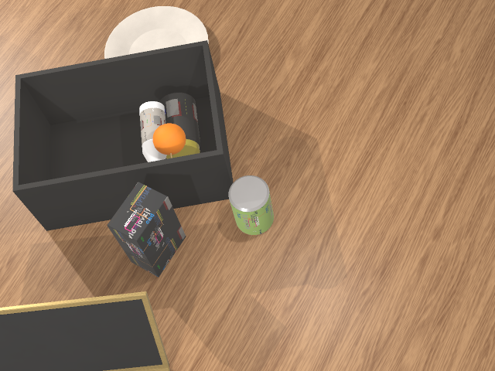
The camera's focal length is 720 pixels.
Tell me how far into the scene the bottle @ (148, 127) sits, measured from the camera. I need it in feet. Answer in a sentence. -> It's 5 feet away.
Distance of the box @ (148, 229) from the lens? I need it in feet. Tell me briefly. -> Looks like 4 feet.
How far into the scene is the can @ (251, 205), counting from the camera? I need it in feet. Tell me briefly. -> 4 feet.
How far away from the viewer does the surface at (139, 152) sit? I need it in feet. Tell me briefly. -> About 5 feet from the camera.
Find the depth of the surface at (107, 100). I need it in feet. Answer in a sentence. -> The surface at (107, 100) sits about 5 feet away.
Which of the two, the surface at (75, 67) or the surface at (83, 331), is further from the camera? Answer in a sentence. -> The surface at (75, 67) is further away.
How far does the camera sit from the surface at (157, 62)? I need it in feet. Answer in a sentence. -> I'd say 5 feet.
